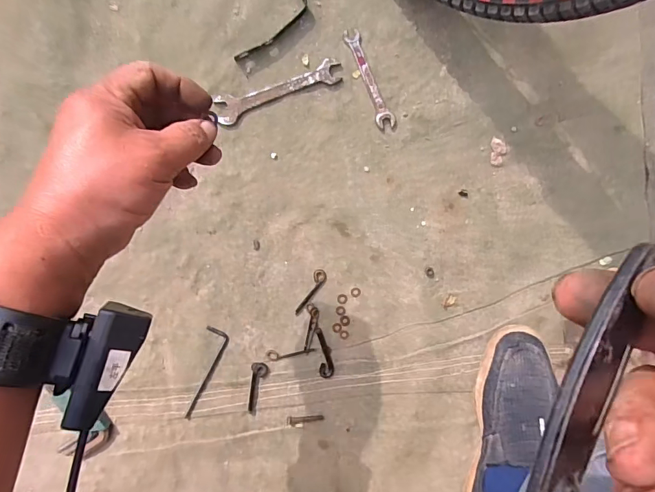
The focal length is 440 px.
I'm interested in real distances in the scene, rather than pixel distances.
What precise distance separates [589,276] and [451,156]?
421 millimetres

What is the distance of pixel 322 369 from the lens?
547 millimetres

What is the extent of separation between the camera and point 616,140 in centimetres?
55.3

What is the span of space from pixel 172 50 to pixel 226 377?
378mm

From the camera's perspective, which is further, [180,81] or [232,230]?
[232,230]

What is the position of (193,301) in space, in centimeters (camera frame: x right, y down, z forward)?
(-15.7, 6.6, 51.7)

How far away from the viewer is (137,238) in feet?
1.649

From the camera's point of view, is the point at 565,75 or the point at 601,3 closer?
the point at 601,3

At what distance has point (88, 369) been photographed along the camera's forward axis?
0.247m

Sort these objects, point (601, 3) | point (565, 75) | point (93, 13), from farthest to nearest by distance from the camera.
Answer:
point (565, 75) → point (93, 13) → point (601, 3)

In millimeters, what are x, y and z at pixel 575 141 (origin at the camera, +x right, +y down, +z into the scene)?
(308, -130, 549)

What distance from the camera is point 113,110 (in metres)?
0.250

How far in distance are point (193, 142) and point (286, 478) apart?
0.454 m

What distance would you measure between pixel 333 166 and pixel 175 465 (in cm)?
40.4

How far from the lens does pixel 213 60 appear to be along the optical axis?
0.486 meters

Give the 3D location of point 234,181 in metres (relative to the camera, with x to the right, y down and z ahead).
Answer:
(-0.106, -0.074, 0.505)

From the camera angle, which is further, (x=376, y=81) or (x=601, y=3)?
(x=376, y=81)

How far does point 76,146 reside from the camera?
0.234 m

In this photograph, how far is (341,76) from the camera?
0.504 m

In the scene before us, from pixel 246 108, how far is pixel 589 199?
43.5 centimetres

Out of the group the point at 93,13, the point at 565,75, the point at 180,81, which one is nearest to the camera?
the point at 180,81

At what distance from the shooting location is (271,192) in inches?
19.86

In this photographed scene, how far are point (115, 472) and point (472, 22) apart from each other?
2.218ft
